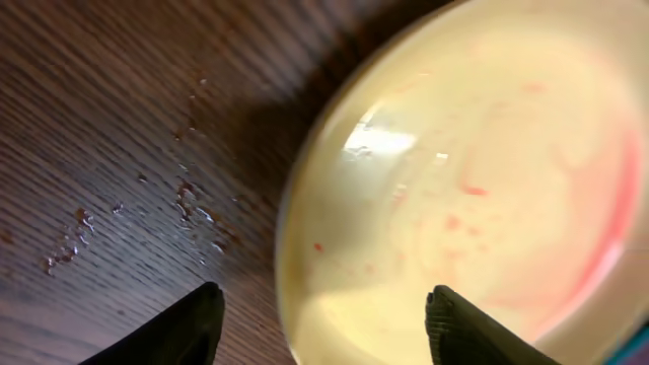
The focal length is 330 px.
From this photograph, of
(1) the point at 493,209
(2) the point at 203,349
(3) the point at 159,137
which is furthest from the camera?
(1) the point at 493,209

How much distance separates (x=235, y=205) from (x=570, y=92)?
0.14 m

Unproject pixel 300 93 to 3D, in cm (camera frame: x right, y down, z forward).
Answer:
(-0.9, -3.3, 12.1)

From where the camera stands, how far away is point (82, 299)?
13.2 centimetres

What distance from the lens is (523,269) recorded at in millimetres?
164

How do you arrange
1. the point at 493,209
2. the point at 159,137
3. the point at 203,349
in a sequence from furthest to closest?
the point at 493,209 → the point at 159,137 → the point at 203,349

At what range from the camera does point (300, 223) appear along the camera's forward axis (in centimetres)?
12.3

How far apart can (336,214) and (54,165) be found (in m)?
0.10

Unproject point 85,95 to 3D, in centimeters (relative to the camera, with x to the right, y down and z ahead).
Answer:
(-7.9, -2.9, 10.7)

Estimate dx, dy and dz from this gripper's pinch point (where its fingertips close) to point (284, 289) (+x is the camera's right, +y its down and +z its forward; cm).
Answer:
(-1.5, 0.6, 2.9)

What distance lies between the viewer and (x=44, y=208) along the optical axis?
0.12 meters

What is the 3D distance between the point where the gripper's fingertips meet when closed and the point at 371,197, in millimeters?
49

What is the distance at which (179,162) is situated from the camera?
0.12m

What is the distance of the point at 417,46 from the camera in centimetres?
10.4

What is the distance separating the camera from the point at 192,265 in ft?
0.45

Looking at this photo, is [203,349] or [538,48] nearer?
[203,349]

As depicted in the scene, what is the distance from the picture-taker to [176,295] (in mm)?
139

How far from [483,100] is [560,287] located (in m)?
0.12

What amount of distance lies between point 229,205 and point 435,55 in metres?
0.09

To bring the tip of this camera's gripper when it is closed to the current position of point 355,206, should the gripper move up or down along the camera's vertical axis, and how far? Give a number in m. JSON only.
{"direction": "up", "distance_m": 0.025}

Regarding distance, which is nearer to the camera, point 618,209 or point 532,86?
point 532,86

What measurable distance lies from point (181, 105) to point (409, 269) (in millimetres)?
115

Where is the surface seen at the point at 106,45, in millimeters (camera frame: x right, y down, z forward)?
(-70, -44, 104)

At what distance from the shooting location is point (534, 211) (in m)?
0.15

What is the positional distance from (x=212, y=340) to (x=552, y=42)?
6.00 inches

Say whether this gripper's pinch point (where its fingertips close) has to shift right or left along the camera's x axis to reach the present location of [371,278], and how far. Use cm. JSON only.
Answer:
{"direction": "right", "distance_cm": 2.1}

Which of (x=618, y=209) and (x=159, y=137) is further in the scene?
(x=618, y=209)
